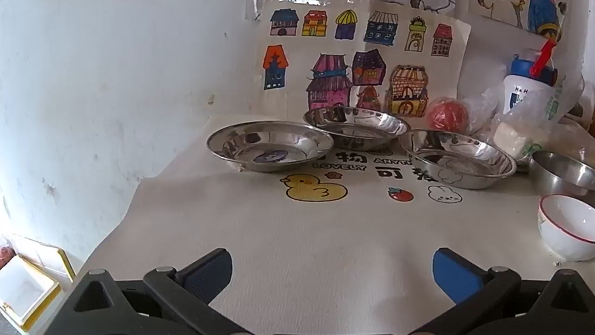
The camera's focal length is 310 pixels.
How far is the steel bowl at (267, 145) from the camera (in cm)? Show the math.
Actual size ~ 15.8 cm
Edges: (207, 146), (332, 146)
Size in pixels = 332 - 207 = 125 px
Distance from the camera = focal length * actual size / size in pixels = 310 * 15.8 / 125 = 39.2 cm
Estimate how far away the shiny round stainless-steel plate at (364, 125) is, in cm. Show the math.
Actual size ~ 14.9 cm
Edges: (304, 119), (399, 136)
Size in pixels = sqrt((399 - 304)**2 + (136 - 119)**2) = 97 px
Distance from the camera = focal length * actual size / size in pixels = 310 * 14.9 / 97 = 47.6 cm
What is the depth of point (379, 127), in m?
0.493
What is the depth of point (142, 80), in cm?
52.2
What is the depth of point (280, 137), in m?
0.442
